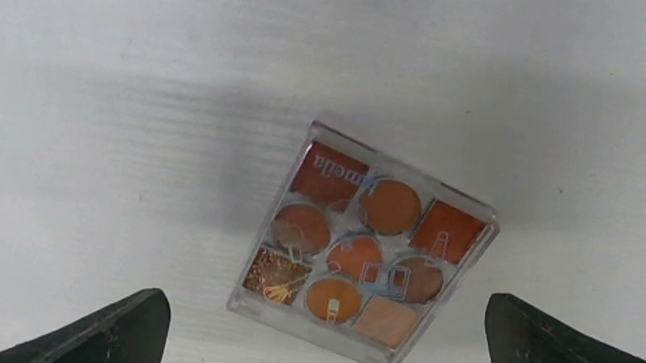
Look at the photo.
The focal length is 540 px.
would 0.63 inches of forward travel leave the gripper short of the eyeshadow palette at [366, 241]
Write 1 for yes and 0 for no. 1
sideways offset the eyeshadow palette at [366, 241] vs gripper right: 0.5 inches
